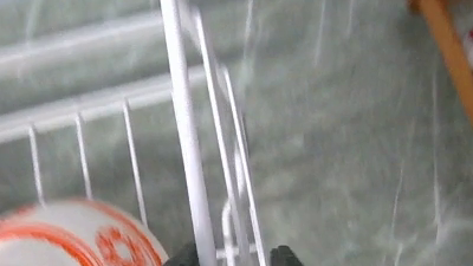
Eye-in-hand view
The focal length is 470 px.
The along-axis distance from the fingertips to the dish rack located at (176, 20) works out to 5 centimetres.
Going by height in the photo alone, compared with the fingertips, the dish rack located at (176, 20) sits higher.
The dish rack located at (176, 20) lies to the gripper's left.
